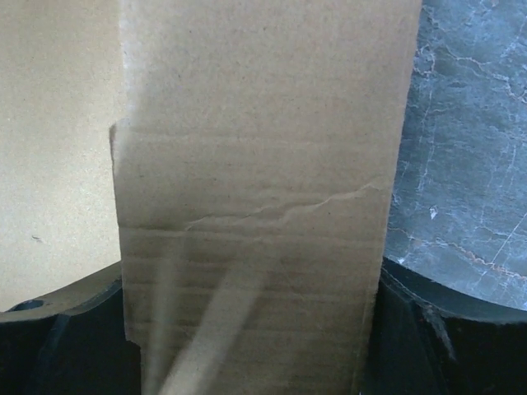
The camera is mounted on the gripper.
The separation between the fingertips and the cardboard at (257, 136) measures 80 millimetres.
